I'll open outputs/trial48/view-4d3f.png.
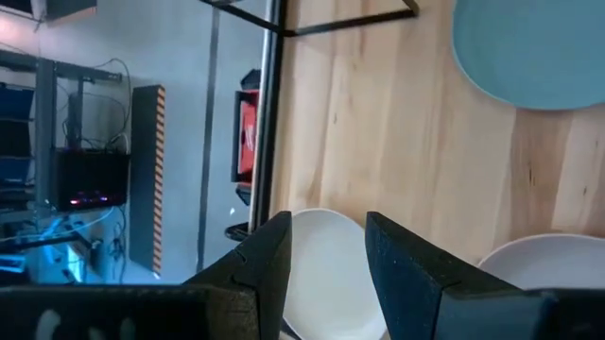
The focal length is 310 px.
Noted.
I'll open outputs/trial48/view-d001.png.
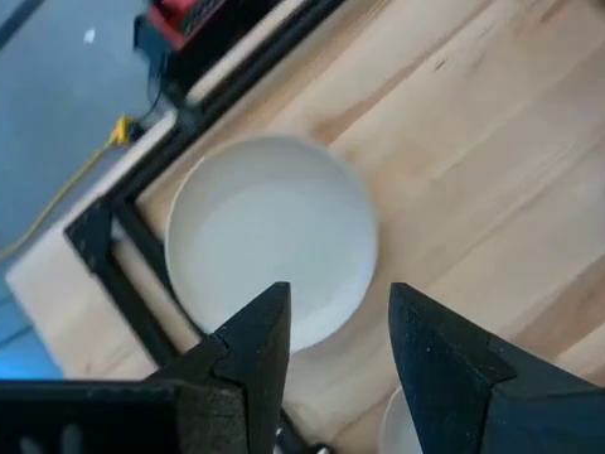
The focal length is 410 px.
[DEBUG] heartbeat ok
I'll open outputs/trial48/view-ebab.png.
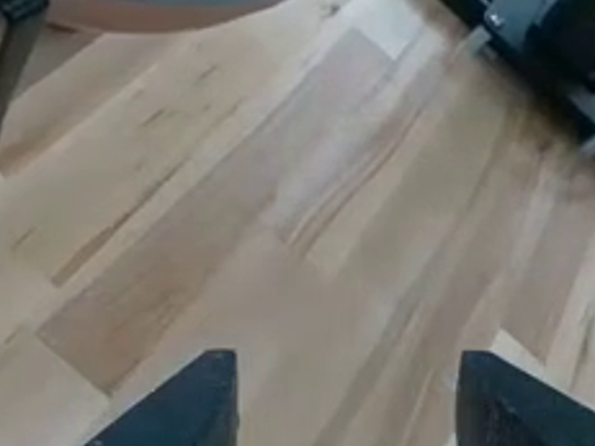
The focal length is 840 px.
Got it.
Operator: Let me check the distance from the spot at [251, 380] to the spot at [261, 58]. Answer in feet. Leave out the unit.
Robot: 0.6
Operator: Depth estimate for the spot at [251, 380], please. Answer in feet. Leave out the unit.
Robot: 1.2
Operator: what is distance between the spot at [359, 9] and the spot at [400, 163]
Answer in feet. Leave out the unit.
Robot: 0.4
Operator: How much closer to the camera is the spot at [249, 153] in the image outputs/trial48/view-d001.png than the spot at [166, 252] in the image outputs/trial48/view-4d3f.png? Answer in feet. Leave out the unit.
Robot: 6.3
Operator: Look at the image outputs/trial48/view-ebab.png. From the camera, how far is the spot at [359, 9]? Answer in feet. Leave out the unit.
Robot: 1.7
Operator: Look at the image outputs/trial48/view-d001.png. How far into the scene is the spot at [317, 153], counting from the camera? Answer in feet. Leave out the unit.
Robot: 1.3
